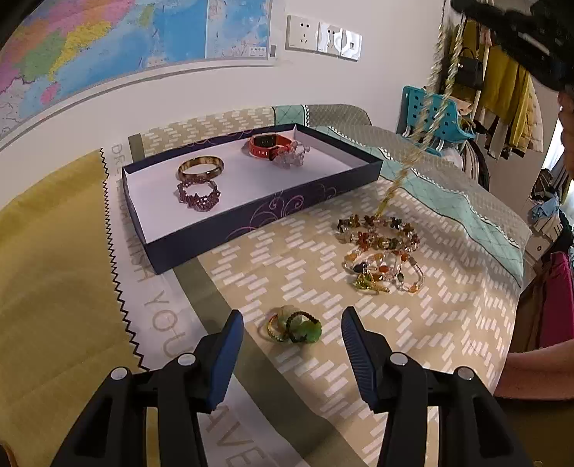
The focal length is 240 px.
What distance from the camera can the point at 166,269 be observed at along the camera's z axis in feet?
0.56

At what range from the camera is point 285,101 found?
486 millimetres

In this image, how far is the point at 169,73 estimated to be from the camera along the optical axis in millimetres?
302

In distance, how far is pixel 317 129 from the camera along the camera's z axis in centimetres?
45.4

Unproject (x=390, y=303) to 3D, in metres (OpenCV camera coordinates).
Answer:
(0.079, 0.052, 0.162)

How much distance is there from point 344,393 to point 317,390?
0.053 feet

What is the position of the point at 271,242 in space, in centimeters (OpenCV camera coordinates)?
(-1.4, 0.8, 20.3)

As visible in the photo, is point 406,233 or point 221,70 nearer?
point 406,233

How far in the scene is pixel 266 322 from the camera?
145 millimetres

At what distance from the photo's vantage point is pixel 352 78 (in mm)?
556

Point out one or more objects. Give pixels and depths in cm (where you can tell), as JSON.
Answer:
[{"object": "orange watch", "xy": [269, 145]}, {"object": "purple beaded bracelet", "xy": [197, 194]}, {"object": "amber bangle", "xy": [201, 169]}, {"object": "gold chain", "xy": [431, 128]}, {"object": "dark blue rectangular cardboard tray", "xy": [251, 224], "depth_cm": 20.6}]

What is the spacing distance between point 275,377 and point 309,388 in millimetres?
21

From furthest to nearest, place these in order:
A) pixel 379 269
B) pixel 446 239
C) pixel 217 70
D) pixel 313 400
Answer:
1. pixel 217 70
2. pixel 446 239
3. pixel 379 269
4. pixel 313 400

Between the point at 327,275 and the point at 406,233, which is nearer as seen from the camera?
the point at 327,275

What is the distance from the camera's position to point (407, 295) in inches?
6.62

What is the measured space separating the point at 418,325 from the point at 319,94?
57.0 cm

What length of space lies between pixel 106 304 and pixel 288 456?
0.533ft

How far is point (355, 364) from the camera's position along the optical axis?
0.08 metres
